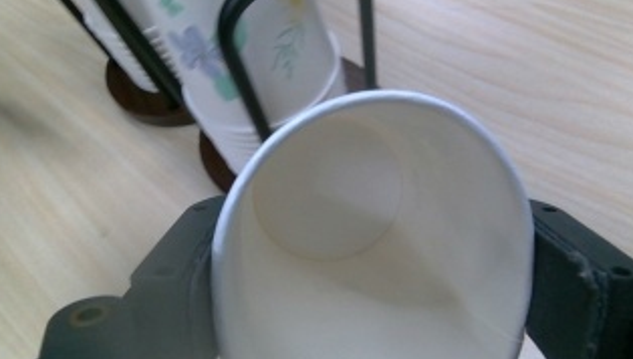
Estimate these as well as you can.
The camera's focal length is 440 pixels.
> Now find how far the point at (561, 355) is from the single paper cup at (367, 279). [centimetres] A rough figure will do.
Best guess: 6 centimetres.
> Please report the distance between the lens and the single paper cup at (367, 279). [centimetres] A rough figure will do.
Estimated at 13 centimetres.
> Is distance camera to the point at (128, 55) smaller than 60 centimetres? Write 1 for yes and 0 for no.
1
